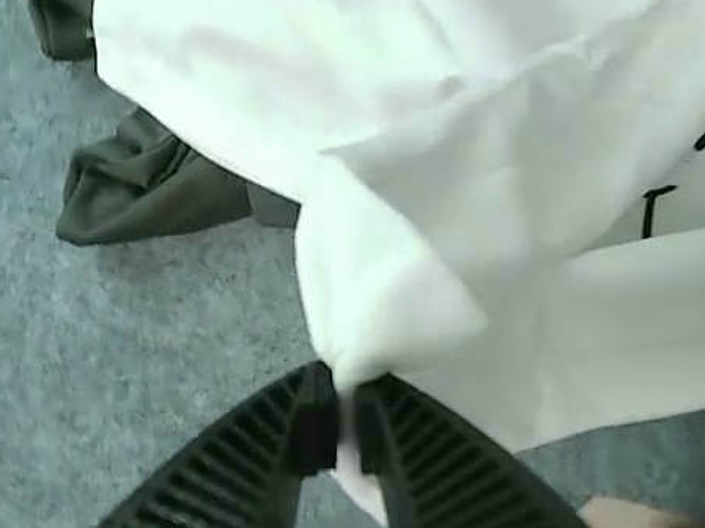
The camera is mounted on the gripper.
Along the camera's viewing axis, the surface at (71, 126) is 30.3 centimeters out.
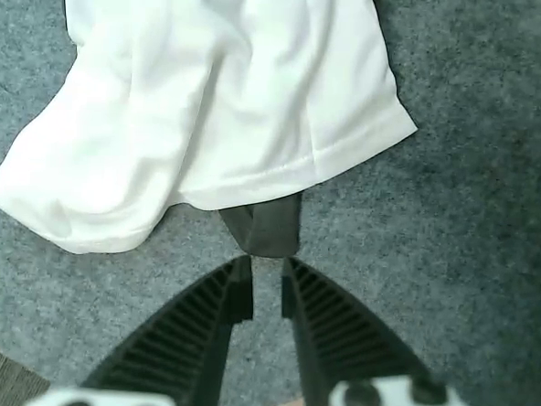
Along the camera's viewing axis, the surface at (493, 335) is 24.9 centimeters out.
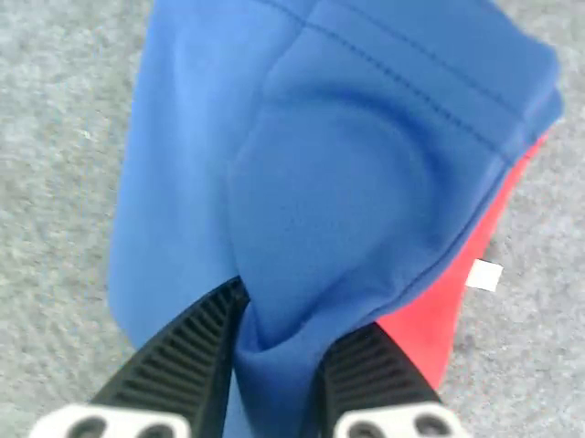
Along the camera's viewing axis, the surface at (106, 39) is 18.3 centimeters out.
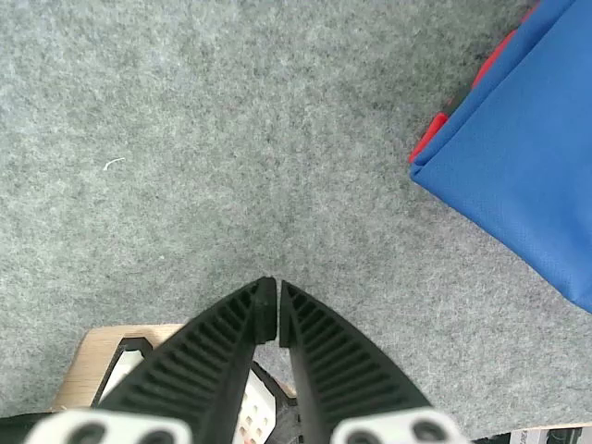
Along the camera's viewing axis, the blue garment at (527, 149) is 18.6 centimeters out.
